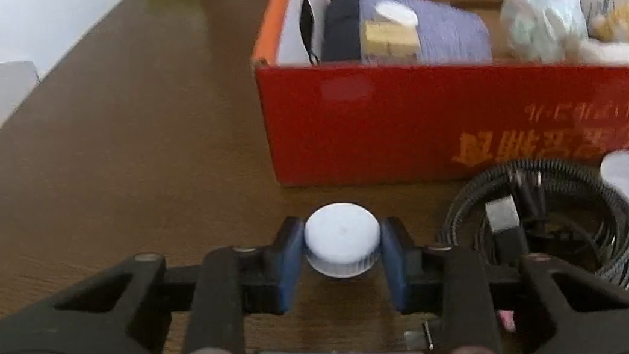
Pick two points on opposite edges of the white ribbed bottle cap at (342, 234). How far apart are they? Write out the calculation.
True size ≈ 2.5 cm
Endpoints: (342, 203), (342, 279)
Size in pixels = 279 - 203 = 76 px
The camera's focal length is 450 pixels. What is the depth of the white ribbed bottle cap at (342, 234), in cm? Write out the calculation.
Depth = focal length × true size / size in pixels = 450 × 2.5 / 76 = 14.8 cm
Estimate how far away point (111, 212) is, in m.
0.214
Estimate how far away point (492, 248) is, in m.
0.177
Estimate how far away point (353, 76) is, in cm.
18.0
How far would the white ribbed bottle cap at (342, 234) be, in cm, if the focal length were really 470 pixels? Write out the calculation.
Depth = focal length × true size / size in pixels = 470 × 2.5 / 76 = 15.5 cm
